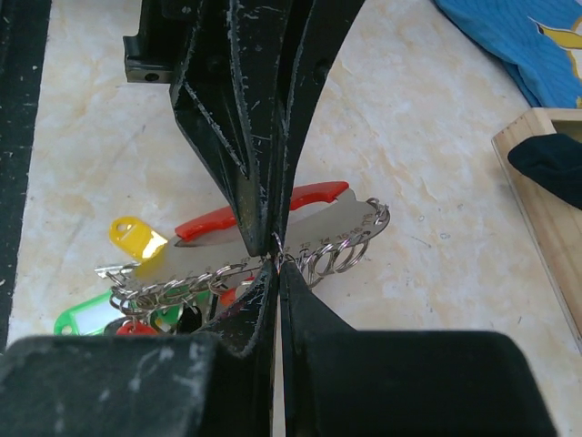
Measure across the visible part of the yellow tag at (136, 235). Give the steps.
Actual size ≈ 2.1 cm
Opposite edges: (125, 251), (145, 224)
Apparent size = √((145 − 125)² + (251 − 224)²) = 34 px
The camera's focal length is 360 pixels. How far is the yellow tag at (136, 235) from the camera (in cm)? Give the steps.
Depth = focal length × actual size / apparent size = 360 × 2.1 / 34 = 22.2 cm
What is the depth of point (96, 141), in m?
0.25
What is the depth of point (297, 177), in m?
0.28
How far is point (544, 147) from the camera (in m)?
0.30
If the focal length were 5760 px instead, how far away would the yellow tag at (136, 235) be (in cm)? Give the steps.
Depth = focal length × actual size / apparent size = 5760 × 2.1 / 34 = 355.8 cm
